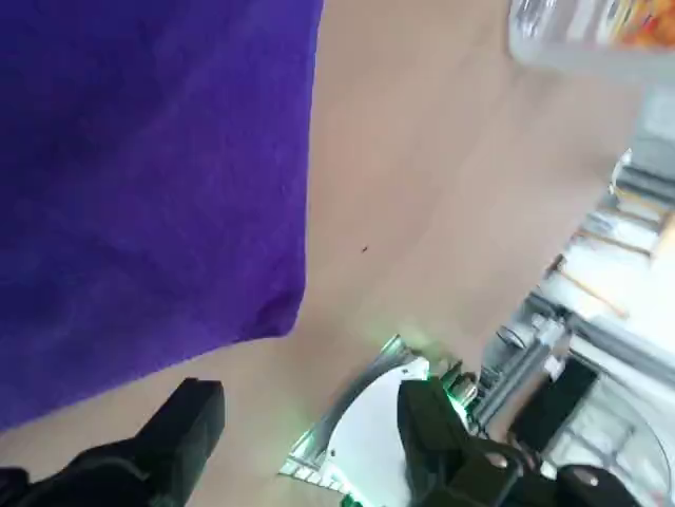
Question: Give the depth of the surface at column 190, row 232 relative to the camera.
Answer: Close to 22.5 cm.

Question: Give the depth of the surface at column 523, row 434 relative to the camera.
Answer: Close to 122.8 cm.

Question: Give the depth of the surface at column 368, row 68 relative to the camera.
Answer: Close to 25.6 cm.

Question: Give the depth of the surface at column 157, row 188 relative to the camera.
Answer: Close to 20.2 cm.

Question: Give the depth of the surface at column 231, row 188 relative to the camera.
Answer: Close to 22.9 cm.

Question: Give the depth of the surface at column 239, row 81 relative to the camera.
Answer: Close to 20.4 cm.

